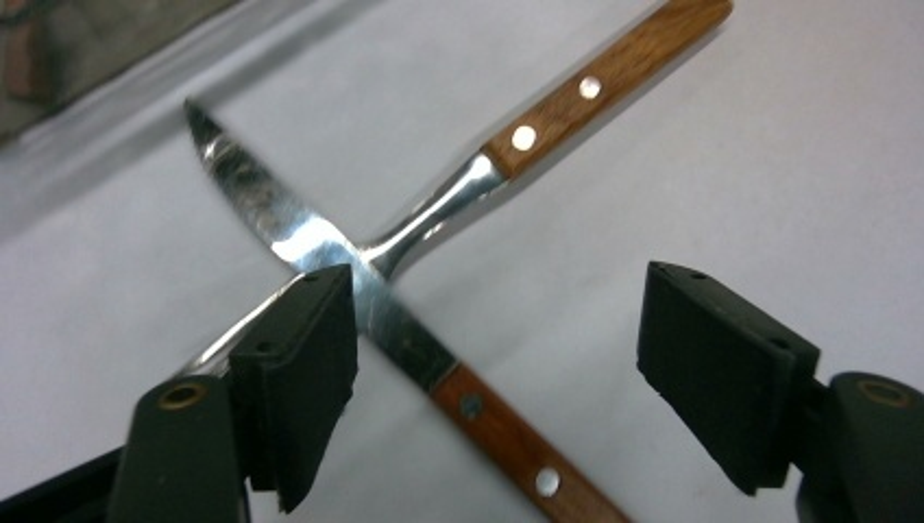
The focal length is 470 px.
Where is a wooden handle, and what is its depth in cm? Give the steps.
Pixel: (633, 59)
Endpoints: (593, 59), (622, 97)
Span in the image = √((622 - 593)² + (97 - 59)²) = 48 px
Physical span ≈ 1.5 cm
Depth = focal length · physical span / span in the image = 470 · 1.5 / 48 = 14.7 cm
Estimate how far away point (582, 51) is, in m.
0.154
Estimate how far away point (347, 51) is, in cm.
14.8
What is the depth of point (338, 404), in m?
0.088
